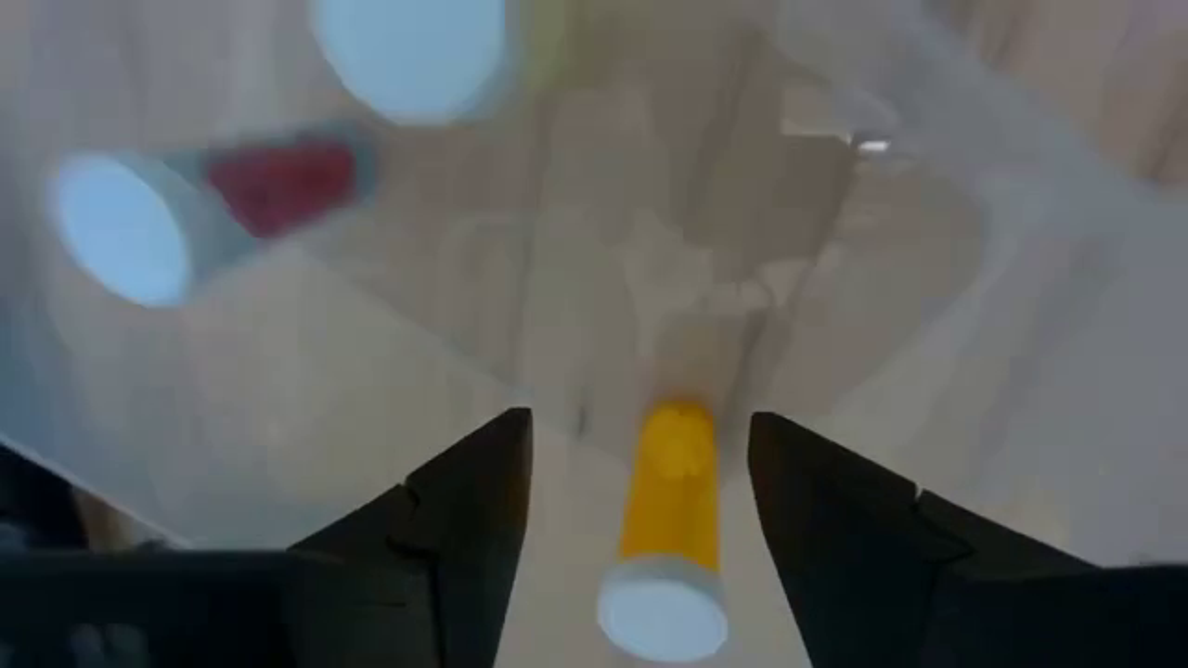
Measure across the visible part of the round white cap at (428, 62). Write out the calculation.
True size ≈ 2.3 cm
Edge pixels: (329, 62), (509, 62)
Size in pixels = 509 - 329 = 180 px
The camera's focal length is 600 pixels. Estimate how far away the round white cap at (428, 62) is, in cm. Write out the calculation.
Distance from the camera = focal length · true size / size in pixels = 600 · 2.3 / 180 = 7.7 cm
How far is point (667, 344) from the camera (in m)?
0.16
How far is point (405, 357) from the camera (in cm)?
17.4
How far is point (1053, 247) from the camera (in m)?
0.13
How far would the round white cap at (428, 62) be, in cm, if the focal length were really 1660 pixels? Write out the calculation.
Distance from the camera = focal length · true size / size in pixels = 1660 · 2.3 / 180 = 21.2 cm
